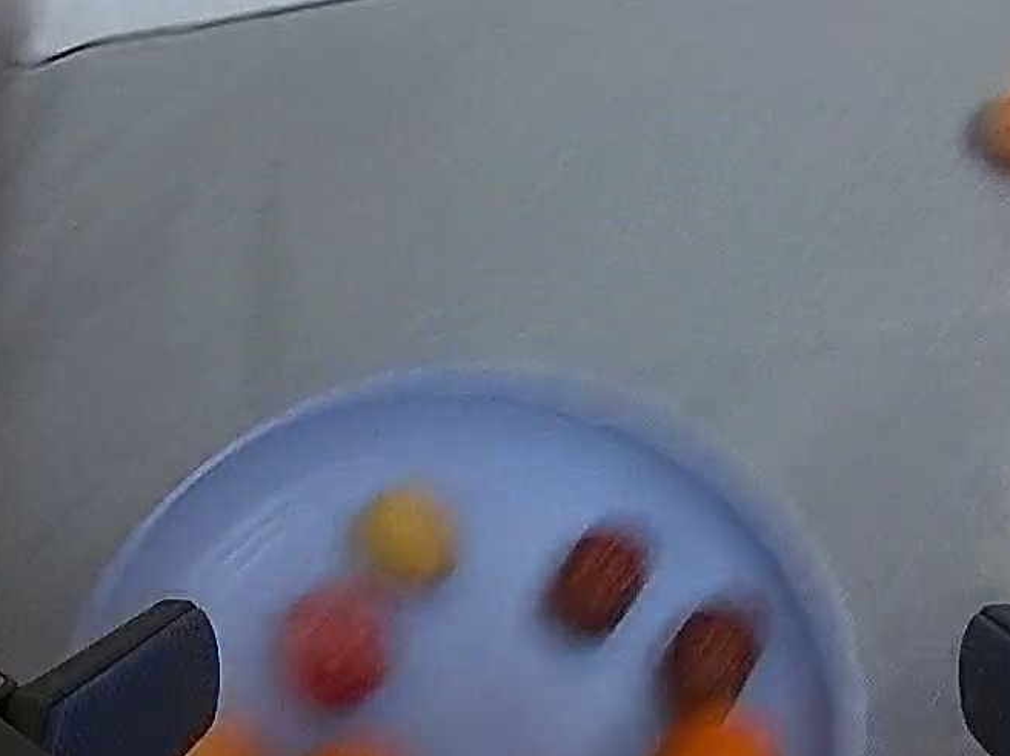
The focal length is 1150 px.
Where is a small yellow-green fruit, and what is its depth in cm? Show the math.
Pixel: (403, 533)
Opposite edges: (354, 537), (455, 537)
Size in pixels = 455 - 354 = 101 px
True size ~ 2.7 cm
Depth = focal length * true size / size in pixels = 1150 * 2.7 / 101 = 30.7 cm
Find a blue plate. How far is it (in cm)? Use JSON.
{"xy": [532, 729], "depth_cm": 27.5}
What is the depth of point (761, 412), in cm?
33.2
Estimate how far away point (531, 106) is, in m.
0.413
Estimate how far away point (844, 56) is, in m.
0.417
